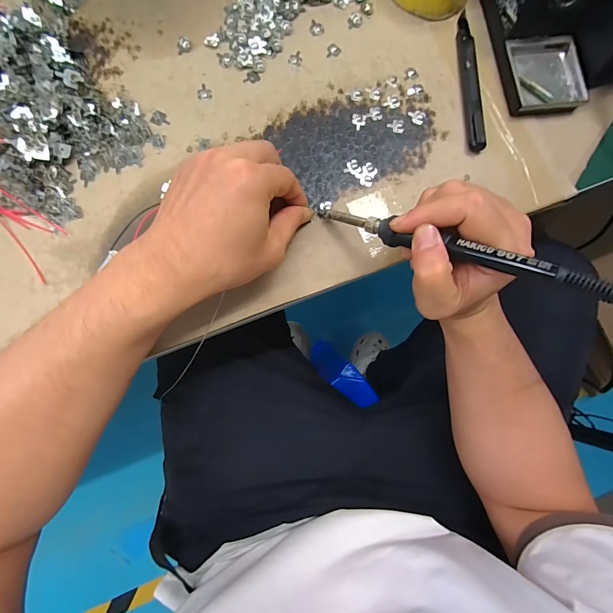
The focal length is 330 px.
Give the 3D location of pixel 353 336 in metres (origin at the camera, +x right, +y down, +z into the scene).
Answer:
(0.140, 0.090, 0.999)

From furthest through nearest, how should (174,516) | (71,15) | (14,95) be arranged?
(174,516)
(71,15)
(14,95)

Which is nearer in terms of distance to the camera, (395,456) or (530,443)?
(530,443)

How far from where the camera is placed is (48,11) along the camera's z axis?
28.7 cm

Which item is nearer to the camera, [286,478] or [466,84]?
[466,84]

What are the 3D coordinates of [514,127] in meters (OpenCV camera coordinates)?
(0.199, -0.172, 0.320)

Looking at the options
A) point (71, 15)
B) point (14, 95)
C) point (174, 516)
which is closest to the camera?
point (14, 95)

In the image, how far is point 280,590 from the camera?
0.263m

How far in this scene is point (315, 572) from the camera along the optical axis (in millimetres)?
277

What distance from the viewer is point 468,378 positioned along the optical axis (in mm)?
296

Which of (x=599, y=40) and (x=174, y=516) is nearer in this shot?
(x=599, y=40)

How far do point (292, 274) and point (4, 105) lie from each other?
0.254 m

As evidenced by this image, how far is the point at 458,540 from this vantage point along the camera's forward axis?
0.312m

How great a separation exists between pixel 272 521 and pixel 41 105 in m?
0.436

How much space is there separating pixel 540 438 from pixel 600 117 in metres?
0.313

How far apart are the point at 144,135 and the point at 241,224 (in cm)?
16.2

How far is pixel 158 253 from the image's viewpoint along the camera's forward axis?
0.202 meters

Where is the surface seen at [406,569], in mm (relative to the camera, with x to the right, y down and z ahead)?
(83, 219, 277)

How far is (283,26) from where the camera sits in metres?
0.310

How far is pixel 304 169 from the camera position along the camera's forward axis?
0.297 m

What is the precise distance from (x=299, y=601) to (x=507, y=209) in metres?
0.326

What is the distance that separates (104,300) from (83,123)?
17.9 centimetres

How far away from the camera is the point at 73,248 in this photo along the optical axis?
0.893 feet
